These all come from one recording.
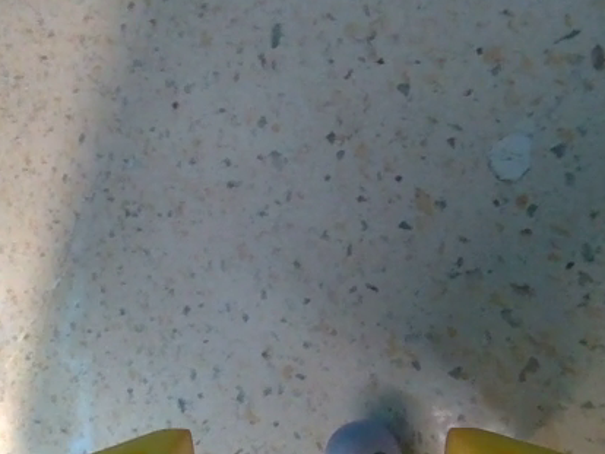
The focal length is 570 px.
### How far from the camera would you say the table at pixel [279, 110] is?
135 millimetres

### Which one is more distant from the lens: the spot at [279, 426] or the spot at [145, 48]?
the spot at [145, 48]

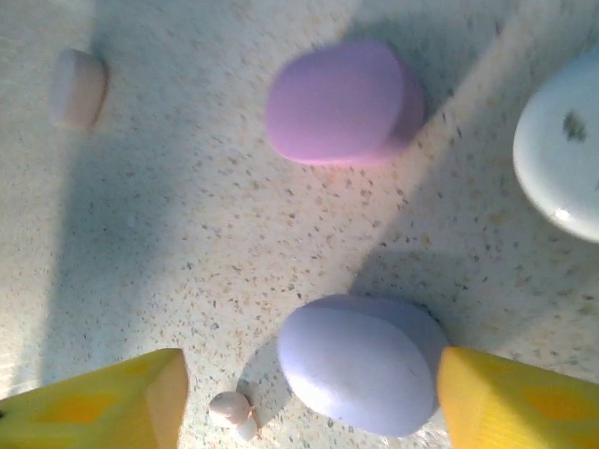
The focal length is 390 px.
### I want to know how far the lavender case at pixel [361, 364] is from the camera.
120 millimetres

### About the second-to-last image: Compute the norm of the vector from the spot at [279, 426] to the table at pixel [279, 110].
76 millimetres

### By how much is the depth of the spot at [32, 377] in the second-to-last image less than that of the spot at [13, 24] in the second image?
209 millimetres

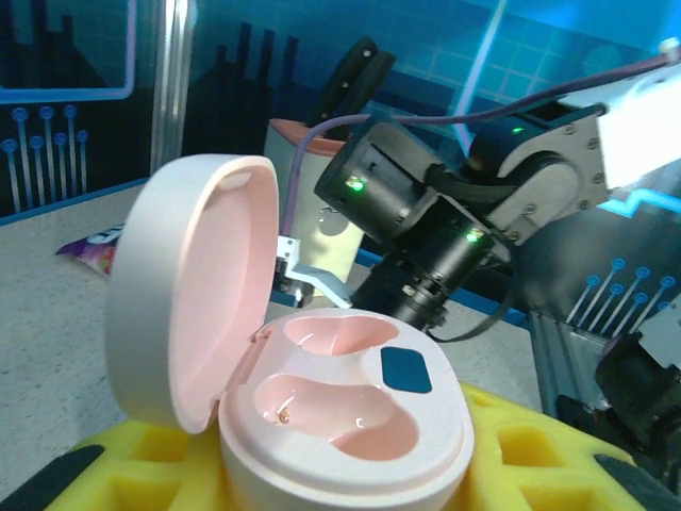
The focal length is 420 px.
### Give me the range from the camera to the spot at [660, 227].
597 millimetres

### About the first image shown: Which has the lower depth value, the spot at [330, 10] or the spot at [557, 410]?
the spot at [557, 410]

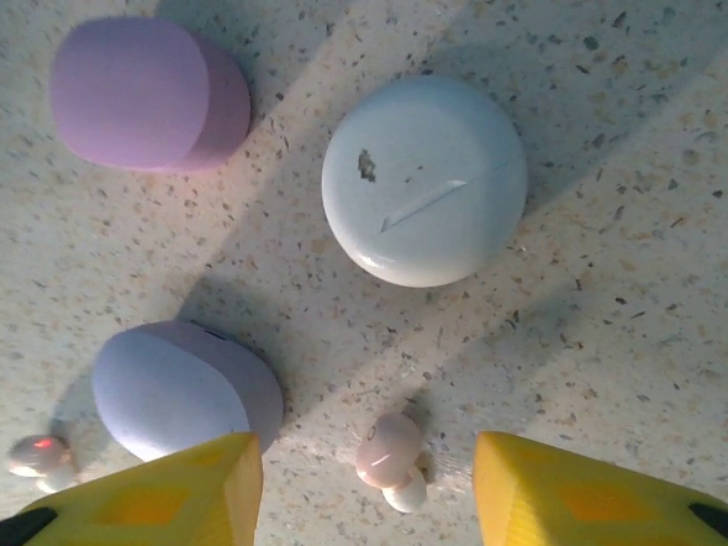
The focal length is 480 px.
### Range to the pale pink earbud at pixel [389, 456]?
129 millimetres

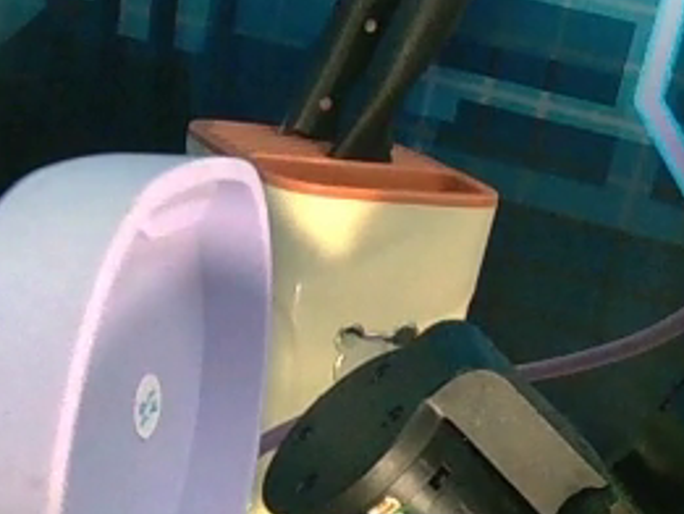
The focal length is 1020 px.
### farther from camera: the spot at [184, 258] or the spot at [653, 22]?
the spot at [653, 22]

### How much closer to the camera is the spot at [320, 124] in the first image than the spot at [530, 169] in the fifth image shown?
552 millimetres

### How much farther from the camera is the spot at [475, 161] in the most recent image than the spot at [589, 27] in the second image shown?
583 millimetres

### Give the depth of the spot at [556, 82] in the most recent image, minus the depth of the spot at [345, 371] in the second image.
539 millimetres

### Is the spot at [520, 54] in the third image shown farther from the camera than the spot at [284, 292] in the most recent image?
yes

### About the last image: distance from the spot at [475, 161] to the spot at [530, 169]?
37 millimetres

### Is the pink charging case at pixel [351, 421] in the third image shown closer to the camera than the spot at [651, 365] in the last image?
yes

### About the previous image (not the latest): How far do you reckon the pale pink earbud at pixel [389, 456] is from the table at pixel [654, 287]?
78 millimetres

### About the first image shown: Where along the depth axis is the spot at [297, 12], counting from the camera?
130 millimetres

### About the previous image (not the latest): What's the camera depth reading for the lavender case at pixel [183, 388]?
133 millimetres

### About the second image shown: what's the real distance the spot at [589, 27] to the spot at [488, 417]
108 millimetres

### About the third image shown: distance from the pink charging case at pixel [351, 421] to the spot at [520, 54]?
647 millimetres

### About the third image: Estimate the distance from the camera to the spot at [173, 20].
687 millimetres

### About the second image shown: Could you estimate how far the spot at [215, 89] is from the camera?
212 millimetres

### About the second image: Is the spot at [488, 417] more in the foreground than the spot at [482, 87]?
yes

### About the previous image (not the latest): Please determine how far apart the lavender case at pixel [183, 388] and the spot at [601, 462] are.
105 millimetres

